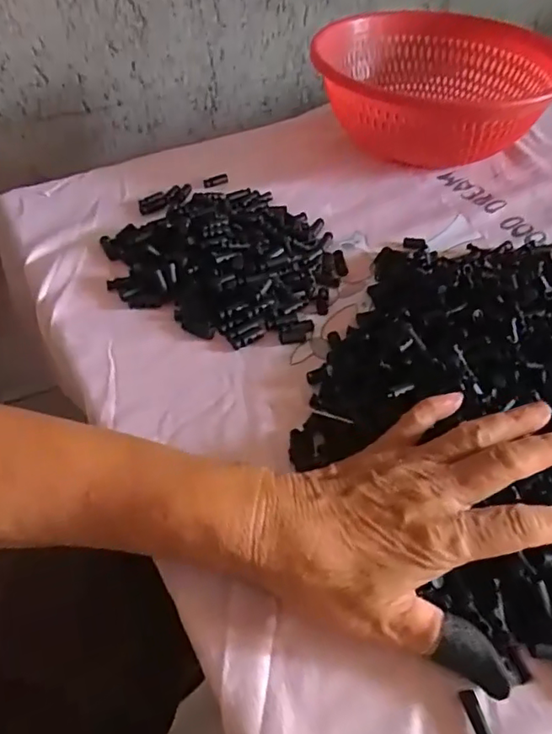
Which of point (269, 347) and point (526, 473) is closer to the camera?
point (526, 473)

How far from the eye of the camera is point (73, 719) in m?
0.40

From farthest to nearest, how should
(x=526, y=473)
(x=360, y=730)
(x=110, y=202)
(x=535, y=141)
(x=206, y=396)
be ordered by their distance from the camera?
(x=535, y=141) > (x=110, y=202) > (x=206, y=396) > (x=526, y=473) > (x=360, y=730)

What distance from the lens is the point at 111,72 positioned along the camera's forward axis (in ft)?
2.51

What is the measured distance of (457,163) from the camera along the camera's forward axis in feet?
1.86

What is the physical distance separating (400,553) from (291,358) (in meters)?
0.18

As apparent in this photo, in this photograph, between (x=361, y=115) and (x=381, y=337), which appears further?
(x=361, y=115)

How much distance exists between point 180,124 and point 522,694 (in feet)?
2.69

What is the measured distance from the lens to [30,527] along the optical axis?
0.912 feet

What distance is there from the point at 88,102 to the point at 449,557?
76.2 centimetres

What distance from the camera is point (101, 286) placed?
0.46 meters

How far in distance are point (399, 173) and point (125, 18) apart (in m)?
0.44

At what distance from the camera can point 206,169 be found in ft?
1.86

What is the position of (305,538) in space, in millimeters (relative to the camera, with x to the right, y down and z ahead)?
(14, 78, 267)

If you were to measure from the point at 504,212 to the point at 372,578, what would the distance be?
0.40 m

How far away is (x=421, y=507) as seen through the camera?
276 mm

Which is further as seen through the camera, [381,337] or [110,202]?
[110,202]

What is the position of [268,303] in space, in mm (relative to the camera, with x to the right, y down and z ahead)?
(-6, -48, 430)

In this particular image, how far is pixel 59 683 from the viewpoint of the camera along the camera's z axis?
1.314ft

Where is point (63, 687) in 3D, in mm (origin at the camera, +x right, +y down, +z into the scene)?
(-144, 217, 401)

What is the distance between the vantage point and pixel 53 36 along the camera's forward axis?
0.70 m

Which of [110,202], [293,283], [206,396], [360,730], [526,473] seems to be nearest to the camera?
[360,730]

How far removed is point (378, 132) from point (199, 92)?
1.320ft
